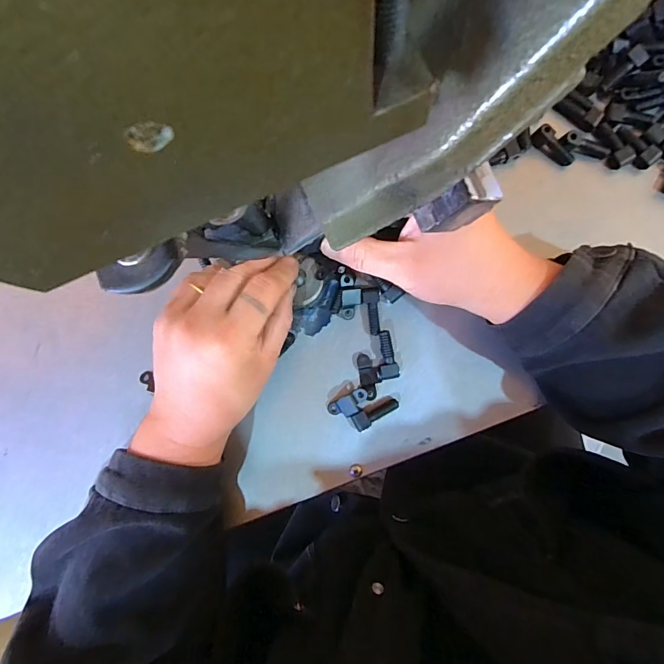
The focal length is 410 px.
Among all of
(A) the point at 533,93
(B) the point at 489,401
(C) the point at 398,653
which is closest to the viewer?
(A) the point at 533,93

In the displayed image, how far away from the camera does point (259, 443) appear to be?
1.048ft

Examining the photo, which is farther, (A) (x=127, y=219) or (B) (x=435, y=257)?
(B) (x=435, y=257)

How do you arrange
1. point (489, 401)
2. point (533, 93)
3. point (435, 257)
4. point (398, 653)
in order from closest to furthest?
1. point (533, 93)
2. point (435, 257)
3. point (398, 653)
4. point (489, 401)

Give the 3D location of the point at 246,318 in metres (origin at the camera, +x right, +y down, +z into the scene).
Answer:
(-0.047, -0.007, 0.230)

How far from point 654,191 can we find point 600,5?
1.023 feet

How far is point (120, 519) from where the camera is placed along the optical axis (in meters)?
0.247

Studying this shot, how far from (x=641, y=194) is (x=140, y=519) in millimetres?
415

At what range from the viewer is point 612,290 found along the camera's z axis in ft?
0.755

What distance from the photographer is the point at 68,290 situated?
0.336 meters

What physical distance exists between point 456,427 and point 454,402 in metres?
0.019

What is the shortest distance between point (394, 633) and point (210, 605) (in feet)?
0.400

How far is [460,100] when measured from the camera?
0.319ft

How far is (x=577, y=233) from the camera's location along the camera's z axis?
0.311m

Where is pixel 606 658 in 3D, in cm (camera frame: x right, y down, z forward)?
(12.3, 14.6, 18.5)

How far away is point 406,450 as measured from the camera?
1.021ft

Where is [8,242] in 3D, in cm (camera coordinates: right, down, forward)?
(-5.6, -1.5, 7.2)

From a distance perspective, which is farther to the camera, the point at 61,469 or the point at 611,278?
the point at 61,469

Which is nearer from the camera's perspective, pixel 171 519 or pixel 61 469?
pixel 171 519

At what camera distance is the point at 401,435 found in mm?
311

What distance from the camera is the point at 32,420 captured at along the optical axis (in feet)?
1.107

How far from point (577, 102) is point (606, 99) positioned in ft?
0.086

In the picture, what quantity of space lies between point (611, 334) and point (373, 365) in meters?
0.151
